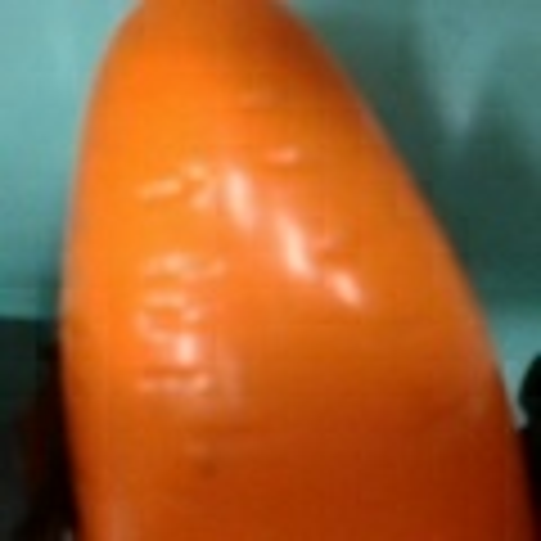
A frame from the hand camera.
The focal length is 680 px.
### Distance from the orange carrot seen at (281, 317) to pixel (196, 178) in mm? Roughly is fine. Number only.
13

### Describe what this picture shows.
A blurry close-up of a shiny orange, tapered object that looks like a carrot, in front of a teal background with dark areas at the sides.

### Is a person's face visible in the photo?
No, no face is visible.

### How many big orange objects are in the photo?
There is one big orange object.

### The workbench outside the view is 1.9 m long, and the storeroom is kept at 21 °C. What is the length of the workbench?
1.9 m

